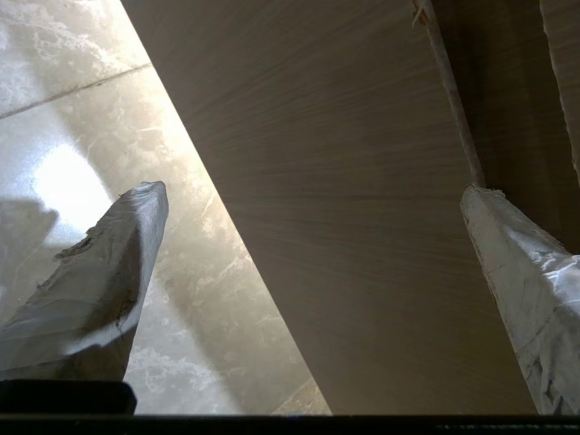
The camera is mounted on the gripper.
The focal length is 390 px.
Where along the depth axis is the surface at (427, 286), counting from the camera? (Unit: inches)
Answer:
7.3 in
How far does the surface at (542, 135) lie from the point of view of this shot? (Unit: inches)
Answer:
4.9 in
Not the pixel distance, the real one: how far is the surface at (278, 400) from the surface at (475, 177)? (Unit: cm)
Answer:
59.9 cm
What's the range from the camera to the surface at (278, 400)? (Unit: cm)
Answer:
64.4 cm
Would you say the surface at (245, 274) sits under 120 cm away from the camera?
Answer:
yes
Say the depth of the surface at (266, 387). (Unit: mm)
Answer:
633 mm
